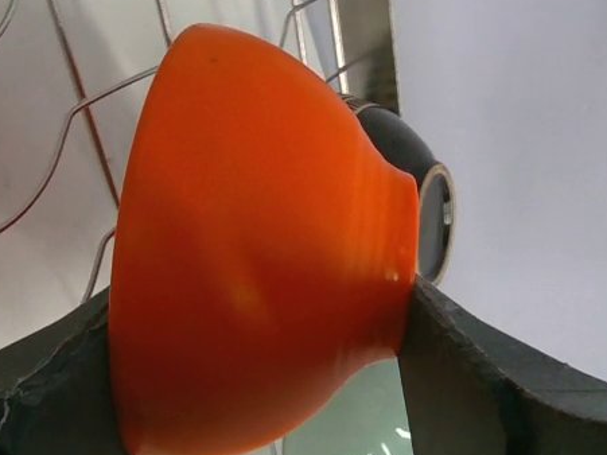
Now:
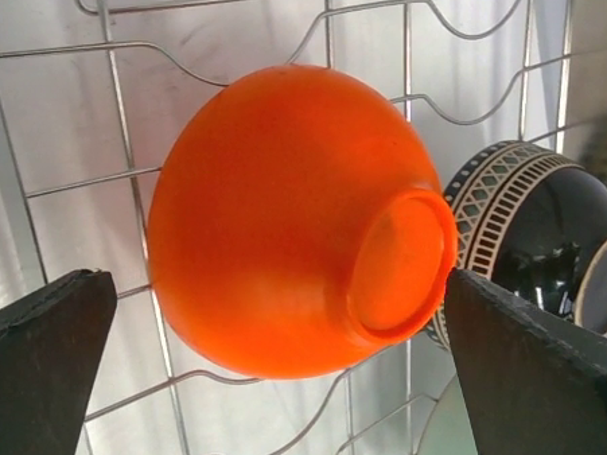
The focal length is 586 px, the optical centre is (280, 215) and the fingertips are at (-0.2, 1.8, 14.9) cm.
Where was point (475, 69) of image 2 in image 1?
[242, 14]
